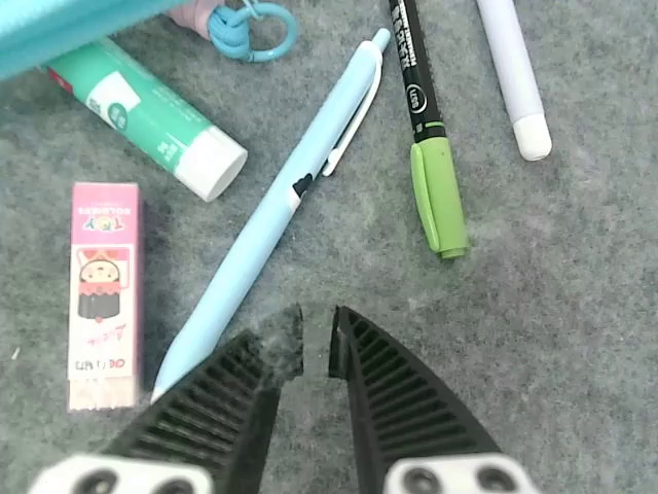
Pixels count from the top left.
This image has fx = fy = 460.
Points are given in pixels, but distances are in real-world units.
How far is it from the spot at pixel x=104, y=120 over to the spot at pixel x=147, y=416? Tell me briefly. Best guess: 10.0 centimeters.
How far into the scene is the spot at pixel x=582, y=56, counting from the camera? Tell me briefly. That's 19.5 centimeters.
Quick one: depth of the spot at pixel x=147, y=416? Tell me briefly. Somewhere near 8.8 centimeters.
